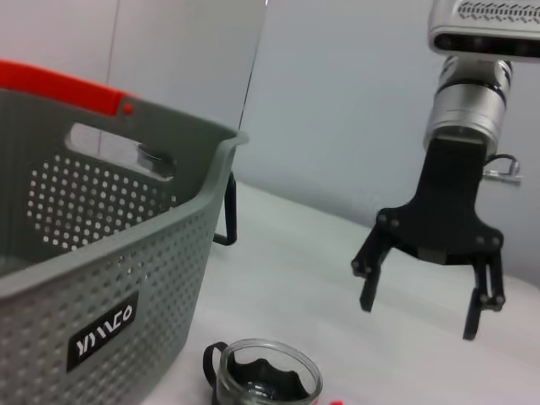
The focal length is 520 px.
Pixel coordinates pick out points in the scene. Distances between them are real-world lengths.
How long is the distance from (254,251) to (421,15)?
0.49 metres

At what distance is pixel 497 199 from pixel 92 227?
686mm

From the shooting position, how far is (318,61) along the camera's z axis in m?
0.92

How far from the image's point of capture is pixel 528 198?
873 millimetres

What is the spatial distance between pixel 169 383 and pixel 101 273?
18.3 centimetres

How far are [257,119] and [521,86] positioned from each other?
449mm

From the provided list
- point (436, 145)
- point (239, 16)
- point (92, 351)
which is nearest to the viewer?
point (92, 351)

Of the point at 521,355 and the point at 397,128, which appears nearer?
the point at 521,355

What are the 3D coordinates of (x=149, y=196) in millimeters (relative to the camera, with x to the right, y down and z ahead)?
(-108, -5, 459)

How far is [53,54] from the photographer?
0.53 metres

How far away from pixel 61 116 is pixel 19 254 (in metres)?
0.14

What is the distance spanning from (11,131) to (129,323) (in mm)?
266

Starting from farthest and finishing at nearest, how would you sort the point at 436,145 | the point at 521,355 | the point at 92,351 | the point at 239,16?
the point at 239,16, the point at 521,355, the point at 436,145, the point at 92,351

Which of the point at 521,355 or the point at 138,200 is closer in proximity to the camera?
the point at 138,200

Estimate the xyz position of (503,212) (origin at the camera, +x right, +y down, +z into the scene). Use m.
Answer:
(0.396, 0.017, 0.891)

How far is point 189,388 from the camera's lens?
0.40m

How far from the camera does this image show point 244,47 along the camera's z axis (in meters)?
0.92

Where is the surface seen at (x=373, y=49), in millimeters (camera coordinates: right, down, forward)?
(176, -262, 893)

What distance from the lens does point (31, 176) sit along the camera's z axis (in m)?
0.48

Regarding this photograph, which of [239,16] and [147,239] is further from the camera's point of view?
[239,16]

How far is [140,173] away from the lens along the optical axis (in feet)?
1.51

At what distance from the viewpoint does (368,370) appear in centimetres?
48.8

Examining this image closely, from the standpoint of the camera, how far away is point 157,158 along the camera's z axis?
1.939 feet
